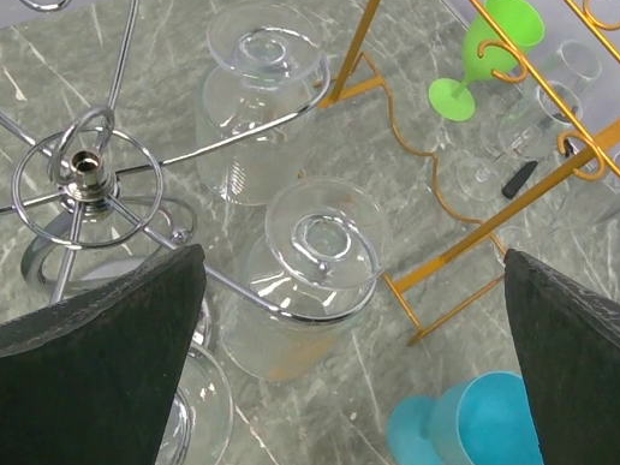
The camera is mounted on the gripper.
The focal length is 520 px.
How far off is the gold rack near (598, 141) from whoever took this picture?
A: 54.6 cm B: 11.0 cm C: 18.8 cm D: 32.0 cm
D: 32.0 cm
how far left-right is the gold rack relative to the hand
A: 14.4 cm to the left B: 14.4 cm to the right
B: 14.4 cm to the right
